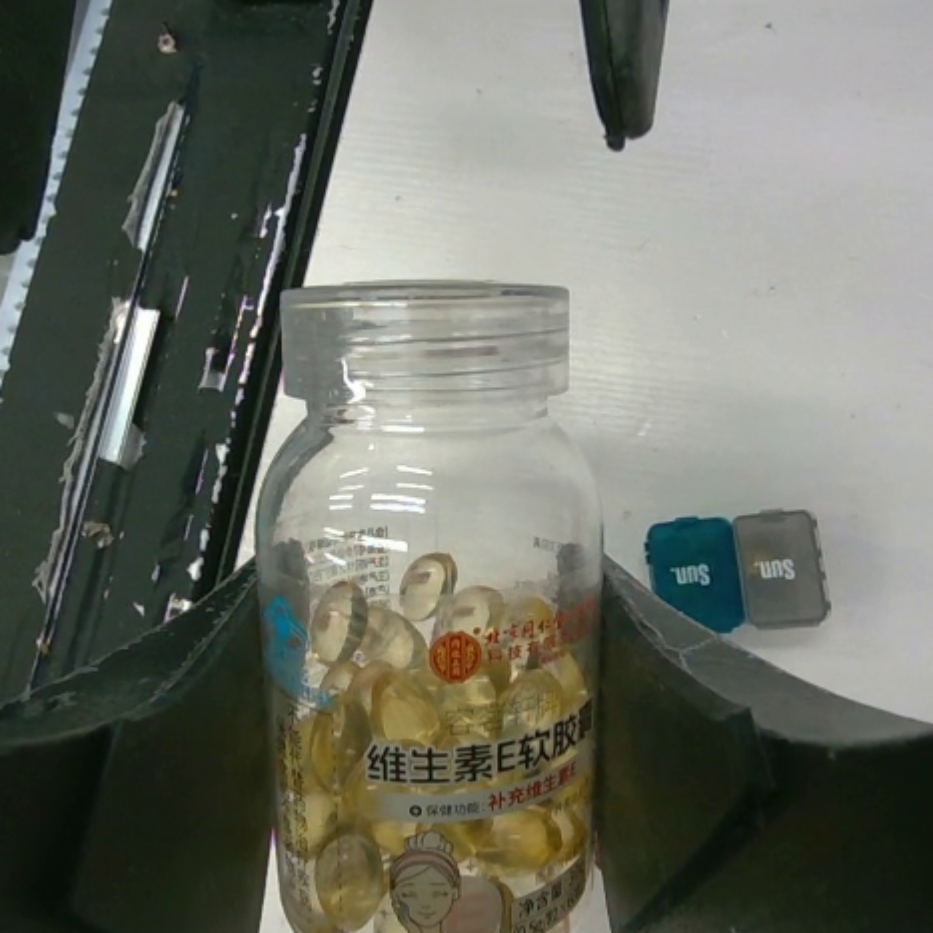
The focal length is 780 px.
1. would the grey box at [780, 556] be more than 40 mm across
no
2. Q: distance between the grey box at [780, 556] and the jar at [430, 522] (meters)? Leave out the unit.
0.208
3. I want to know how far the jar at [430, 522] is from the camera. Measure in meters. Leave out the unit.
0.094
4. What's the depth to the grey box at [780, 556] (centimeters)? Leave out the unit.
26.5
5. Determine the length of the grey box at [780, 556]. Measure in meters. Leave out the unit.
0.038
